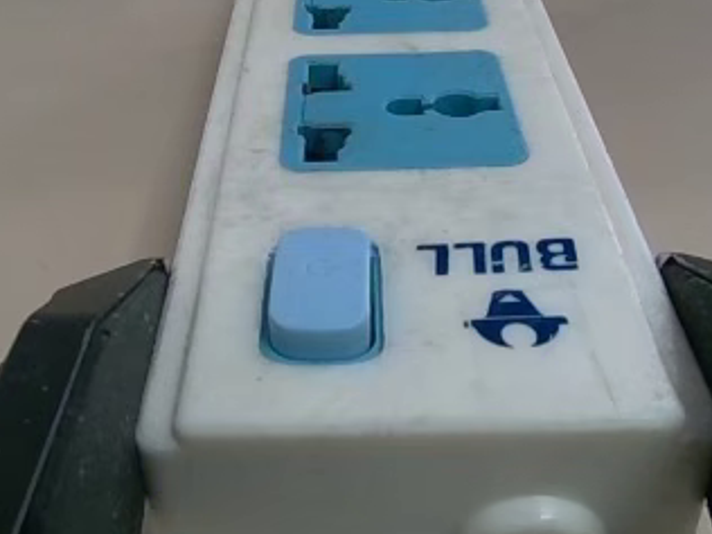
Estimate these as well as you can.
### For this image, determine the depth of the spot at pixel [458, 95].
Approx. 5.3 inches

### Determine whether the spot at pixel [629, 318] is positioned at a distance of less than 9 inches from the camera. Reply YES or NO.
YES

### From where the camera stands, is the spot at pixel [677, 7] or the spot at pixel [61, 404] closer?
The spot at pixel [61, 404]

### What is the true 3D distance from the spot at pixel [61, 404] to the spot at pixel [629, 318]?
Approx. 2.3 inches

### Estimate how far from the lens the spot at pixel [663, 386] is.
Approx. 3.5 inches

